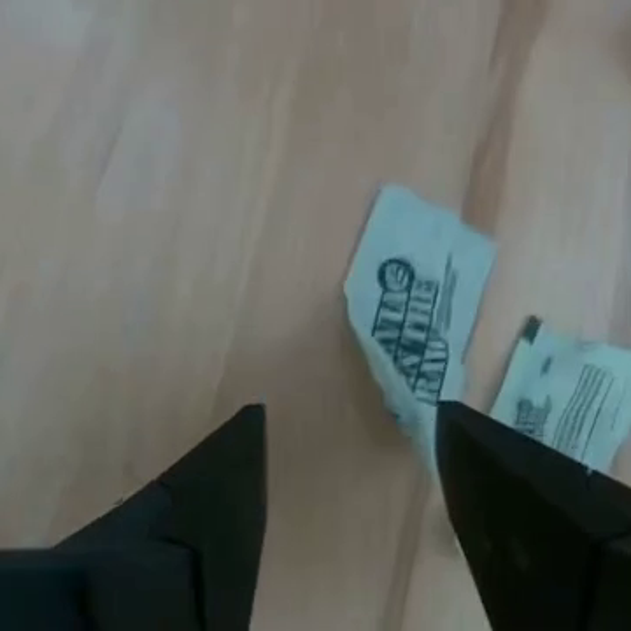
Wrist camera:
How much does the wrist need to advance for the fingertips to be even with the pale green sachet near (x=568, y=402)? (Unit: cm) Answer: 2.1 cm
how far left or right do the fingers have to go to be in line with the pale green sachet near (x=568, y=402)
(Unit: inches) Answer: 2.1 in right
